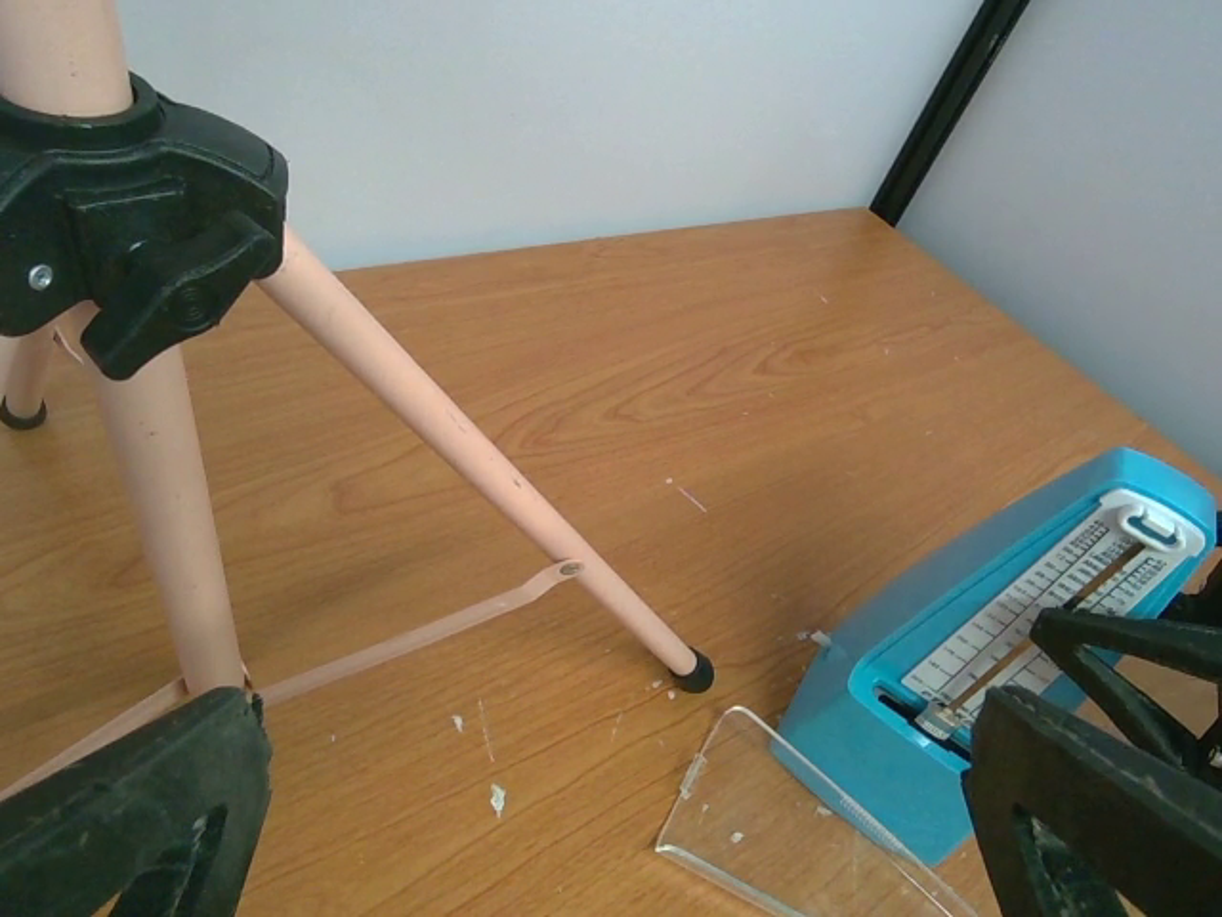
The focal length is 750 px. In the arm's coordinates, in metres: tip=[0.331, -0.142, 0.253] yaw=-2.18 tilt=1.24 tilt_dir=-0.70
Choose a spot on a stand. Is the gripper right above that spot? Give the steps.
Stand: pixel (146, 205)
Going straight down, the gripper lands: below the picture
Offset right in the picture ≈ -0.087 m
Offset up in the picture ≈ 0.077 m
Picture right, in the arm's axes = (cos(yaw), sin(yaw)) = (cos(-2.18), sin(-2.18)) = (-0.572, -0.820)
Picture up, in the arm's axes = (-sin(yaw), cos(yaw)) = (0.820, -0.572)
Move = offset right · picture right + offset up · picture up = -0.087 · (-0.572, -0.820) + 0.077 · (0.820, -0.572) = (0.113, 0.027) m
Target = tip + move = (0.331, -0.142) + (0.113, 0.027) = (0.444, -0.115) m
Length of the move = √(0.113² + 0.027²) = 0.116 m
Lined up (within 0.02 m)? 0.116 ≥ 0.02, so no
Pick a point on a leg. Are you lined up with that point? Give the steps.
Leg: pixel (302, 287)
Going straight down, the gripper lands: below the picture
Offset right in the picture ≈ -0.066 m
Offset up in the picture ≈ 0.093 m
Picture right, in the arm's axes = (cos(yaw), sin(yaw)) = (cos(-2.18), sin(-2.18)) = (-0.572, -0.820)
Picture up, in the arm's axes = (-sin(yaw), cos(yaw)) = (0.820, -0.572)
Move = offset right · picture right + offset up · picture up = -0.066 · (-0.572, -0.820) + 0.093 · (0.820, -0.572) = (0.114, 0.001) m
Target = tip + move = (0.331, -0.142) + (0.114, 0.001) = (0.445, -0.141) m
Length of the move = √(0.114² + 0.001²) = 0.114 m
Lined up (within 0.02 m)? 0.114 ≥ 0.02, so no
